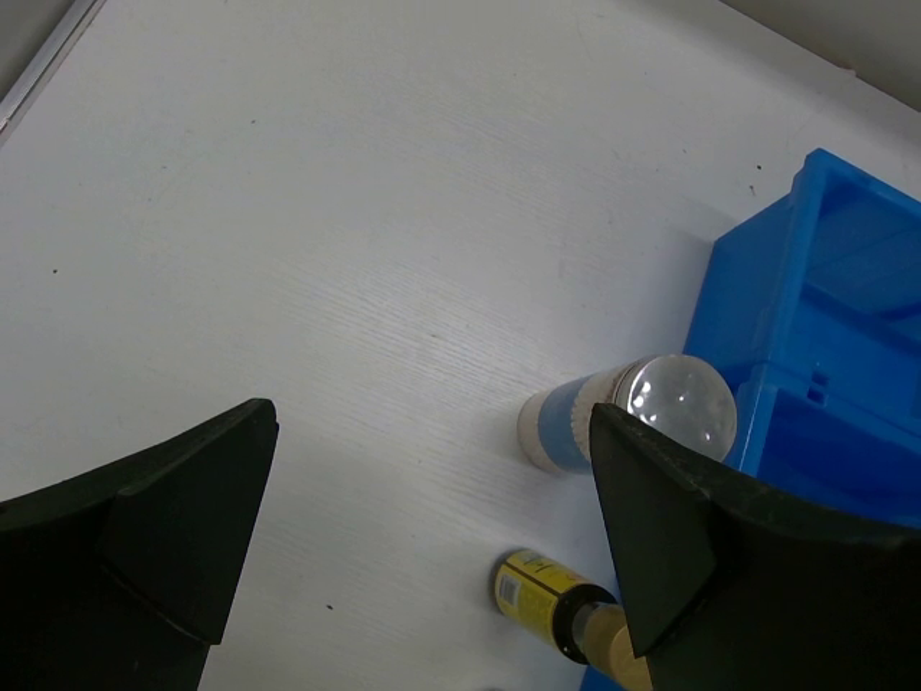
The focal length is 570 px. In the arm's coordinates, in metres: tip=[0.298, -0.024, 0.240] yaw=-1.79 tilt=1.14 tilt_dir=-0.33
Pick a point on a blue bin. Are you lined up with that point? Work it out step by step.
Blue bin: at (808, 317)
Where the gripper would land, going straight down: (356, 458)
Offset right in the picture ~ 0.361 m
Offset up in the picture ~ 0.119 m
Picture right, in the arm's axes = (cos(yaw), sin(yaw)) = (cos(-1.79), sin(-1.79)) = (-0.217, -0.976)
Picture up, in the arm's axes = (-sin(yaw), cos(yaw)) = (0.976, -0.217)
Move = offset right * picture right + offset up * picture up = 0.361 * (-0.217, -0.976) + 0.119 * (0.976, -0.217) = (0.038, -0.378) m
New position = tip + move = (0.298, -0.024) + (0.038, -0.378) = (0.336, -0.402) m
Length of the move = sqrt(0.038**2 + (-0.378)**2) = 0.380 m
Lined up (within 0.02 m)? 0.380 >= 0.02, so no
